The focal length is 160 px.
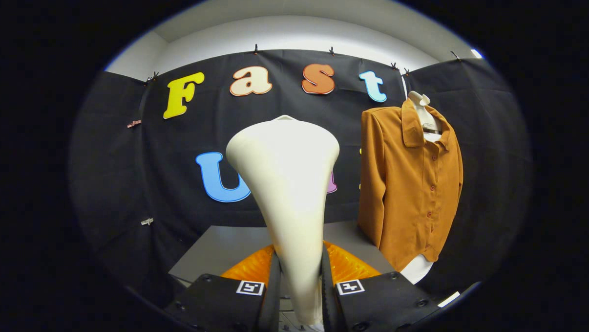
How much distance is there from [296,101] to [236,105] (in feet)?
1.084

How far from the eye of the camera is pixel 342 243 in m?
0.365

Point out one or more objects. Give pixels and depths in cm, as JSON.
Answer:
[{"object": "rust-brown button shirt", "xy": [410, 188], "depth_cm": 32.7}, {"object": "white mannequin torso", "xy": [422, 114], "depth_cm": 33.5}, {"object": "cream garment steamer", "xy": [289, 188], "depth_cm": 10.2}]

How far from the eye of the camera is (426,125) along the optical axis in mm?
329

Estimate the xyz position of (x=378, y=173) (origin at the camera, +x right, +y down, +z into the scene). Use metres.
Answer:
(0.192, 0.019, 0.331)

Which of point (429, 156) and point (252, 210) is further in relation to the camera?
point (252, 210)

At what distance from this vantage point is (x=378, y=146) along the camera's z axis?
33.1 cm

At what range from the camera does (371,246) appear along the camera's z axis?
32.9cm

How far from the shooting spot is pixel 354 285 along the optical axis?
0.182 feet

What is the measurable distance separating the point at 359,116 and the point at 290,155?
0.965 m

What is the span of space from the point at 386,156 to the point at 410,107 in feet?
0.620

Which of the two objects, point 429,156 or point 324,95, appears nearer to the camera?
point 429,156

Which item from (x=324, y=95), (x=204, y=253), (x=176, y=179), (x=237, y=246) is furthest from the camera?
(x=324, y=95)

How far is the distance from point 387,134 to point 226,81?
2.799 ft

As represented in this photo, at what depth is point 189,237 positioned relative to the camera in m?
0.762

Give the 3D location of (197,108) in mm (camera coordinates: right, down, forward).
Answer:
(-534, -365, 704)

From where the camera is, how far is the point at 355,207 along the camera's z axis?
36.44 inches

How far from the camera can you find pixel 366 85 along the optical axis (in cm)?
89.4
